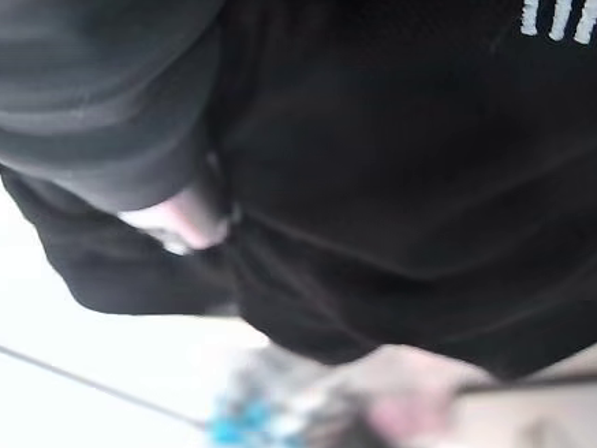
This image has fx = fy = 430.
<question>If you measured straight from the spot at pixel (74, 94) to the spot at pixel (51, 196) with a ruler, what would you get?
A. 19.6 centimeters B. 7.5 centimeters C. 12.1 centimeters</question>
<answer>B. 7.5 centimeters</answer>
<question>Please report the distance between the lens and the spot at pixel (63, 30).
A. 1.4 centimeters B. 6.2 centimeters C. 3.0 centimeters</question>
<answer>B. 6.2 centimeters</answer>
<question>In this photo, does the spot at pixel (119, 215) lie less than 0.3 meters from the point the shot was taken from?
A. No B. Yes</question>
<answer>B. Yes</answer>
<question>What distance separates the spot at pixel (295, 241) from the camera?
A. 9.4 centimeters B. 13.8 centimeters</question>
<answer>B. 13.8 centimeters</answer>
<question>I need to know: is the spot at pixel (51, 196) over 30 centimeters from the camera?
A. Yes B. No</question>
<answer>B. No</answer>
